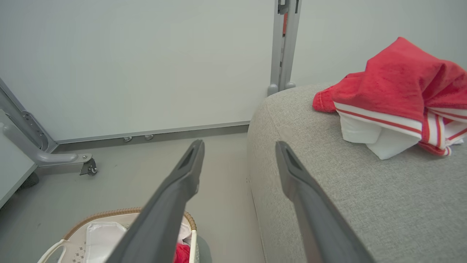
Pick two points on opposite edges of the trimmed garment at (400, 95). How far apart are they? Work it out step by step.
True span ≈ 12.5 cm
Opposite edges: (372, 151), (424, 51)
Span in pixels = √((424 − 372)² + (151 − 51)²) = 113 px
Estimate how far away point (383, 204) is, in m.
0.18
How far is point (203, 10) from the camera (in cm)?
51.8
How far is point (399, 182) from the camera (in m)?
0.19
